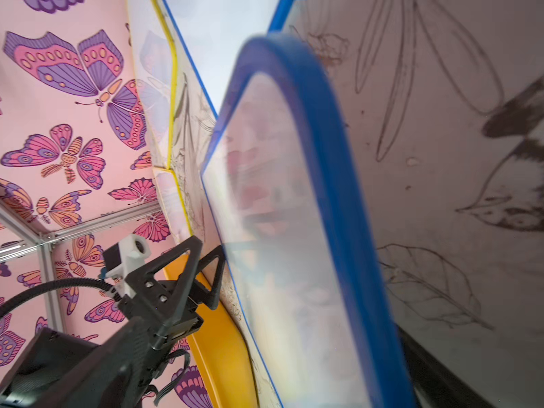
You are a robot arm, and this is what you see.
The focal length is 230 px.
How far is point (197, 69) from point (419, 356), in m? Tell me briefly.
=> The distance separating point (197, 69) and point (419, 356) is roughly 0.257 m.
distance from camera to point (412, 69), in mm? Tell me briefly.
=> In this image, the depth of point (412, 69) is roughly 84 mm.
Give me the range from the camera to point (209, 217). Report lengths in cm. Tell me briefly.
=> Point (209, 217) is at a depth of 35.1 cm.
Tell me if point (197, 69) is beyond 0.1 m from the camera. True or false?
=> True.
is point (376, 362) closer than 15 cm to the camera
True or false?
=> True.
